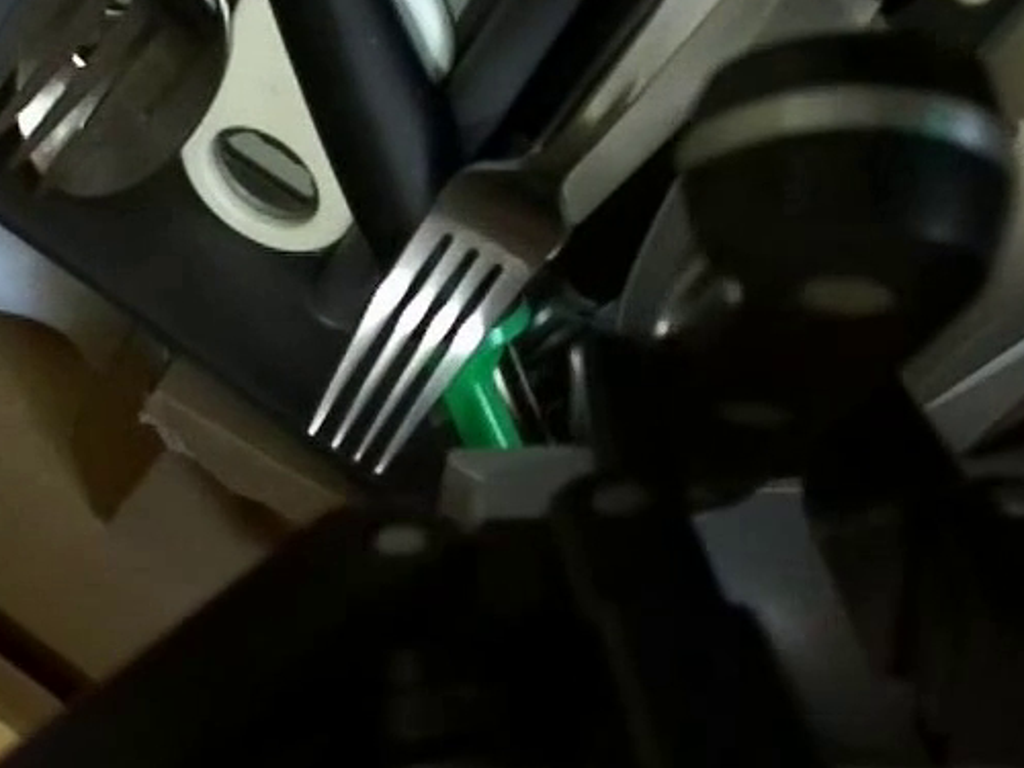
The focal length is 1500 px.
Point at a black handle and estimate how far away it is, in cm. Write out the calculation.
Position in the image: (375, 101)
Endpoints: (292, 66), (402, 21)
Apparent span = √((402 − 292)² + (66 − 21)²) = 119 px
Real span ≈ 2.5 cm
Depth = focal length × real span ÷ apparent span = 1500 × 2.5 ÷ 119 = 31.5 cm
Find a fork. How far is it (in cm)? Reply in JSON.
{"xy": [494, 228], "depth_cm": 30.8}
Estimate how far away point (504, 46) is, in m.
0.305
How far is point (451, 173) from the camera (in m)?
0.318
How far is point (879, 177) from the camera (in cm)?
13.0
